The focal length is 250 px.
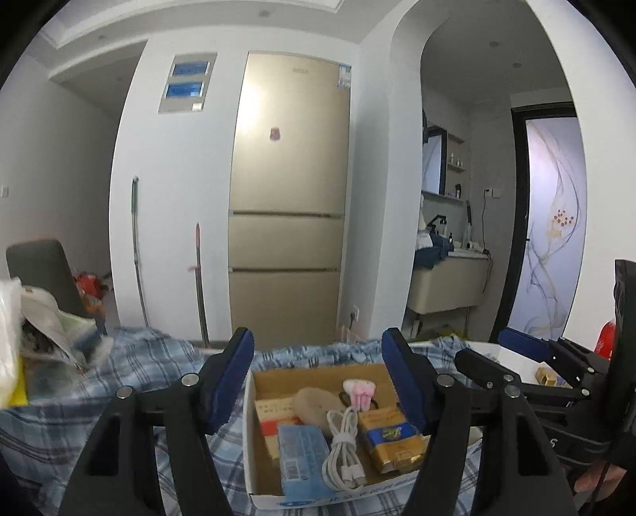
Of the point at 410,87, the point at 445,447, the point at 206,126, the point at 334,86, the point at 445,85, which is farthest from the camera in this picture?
the point at 445,85

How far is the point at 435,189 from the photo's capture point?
1.859 metres

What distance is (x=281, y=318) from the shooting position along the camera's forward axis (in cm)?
114.6

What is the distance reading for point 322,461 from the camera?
0.509ft

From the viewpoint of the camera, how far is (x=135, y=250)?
128.3 cm

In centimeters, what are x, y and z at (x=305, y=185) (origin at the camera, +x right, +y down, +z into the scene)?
(-5.7, -36.1, 103.7)

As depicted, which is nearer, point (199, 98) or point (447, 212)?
point (199, 98)

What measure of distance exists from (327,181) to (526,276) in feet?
5.620

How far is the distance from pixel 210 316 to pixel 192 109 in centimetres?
141.8

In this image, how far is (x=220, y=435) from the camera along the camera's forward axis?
21.4 centimetres

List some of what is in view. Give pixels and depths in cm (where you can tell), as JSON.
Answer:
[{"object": "white plastic bag", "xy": [38, 326]}, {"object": "white cable", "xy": [344, 449]}, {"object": "cardboard box", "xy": [249, 445], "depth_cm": 17.8}, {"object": "blue tissue pack", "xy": [304, 461], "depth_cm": 15.3}, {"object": "pink bunny hair tie", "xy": [360, 391]}, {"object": "blue plaid cloth", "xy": [119, 381]}]

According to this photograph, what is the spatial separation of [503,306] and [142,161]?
293.5 cm

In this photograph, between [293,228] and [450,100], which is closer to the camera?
[293,228]

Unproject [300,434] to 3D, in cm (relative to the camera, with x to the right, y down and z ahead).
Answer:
(-1.7, 15.6, 19.0)

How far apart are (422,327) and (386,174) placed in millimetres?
1473

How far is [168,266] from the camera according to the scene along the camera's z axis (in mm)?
1391

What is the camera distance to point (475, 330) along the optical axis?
188.4 centimetres

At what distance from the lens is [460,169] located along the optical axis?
183.8cm
